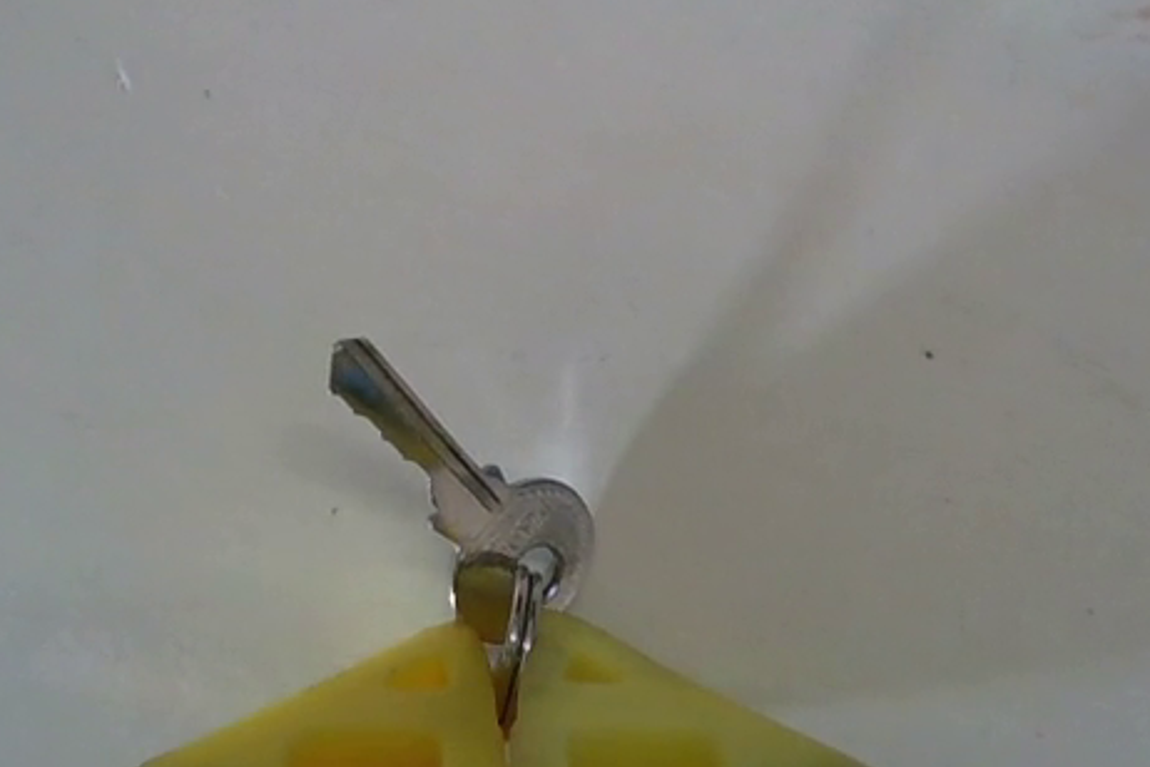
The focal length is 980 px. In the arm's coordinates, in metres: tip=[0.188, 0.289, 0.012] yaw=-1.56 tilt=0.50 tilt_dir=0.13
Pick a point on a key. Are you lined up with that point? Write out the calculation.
Key: pixel (441, 459)
Going straight down, the gripper lands at: (506, 679)
Offset right in the picture ≈ -0.007 m
Offset up in the picture ≈ 0.021 m
Picture right, in the arm's axes = (cos(yaw), sin(yaw)) = (cos(-1.56), sin(-1.56)) = (0.011, -1.000)
Picture up, in the arm's axes = (-sin(yaw), cos(yaw)) = (1.000, 0.011)
Move = offset right * picture right + offset up * picture up = -0.007 * (0.011, -1.000) + 0.021 * (1.000, 0.011) = (0.021, 0.007) m
Target = tip + move = (0.188, 0.289) + (0.021, 0.007) = (0.209, 0.296) m
Distance to move = sqrt(0.021^2 + 0.007^2) = 0.022 m
Lined up (within 0.02 m)? 0.022 >= 0.02, so no
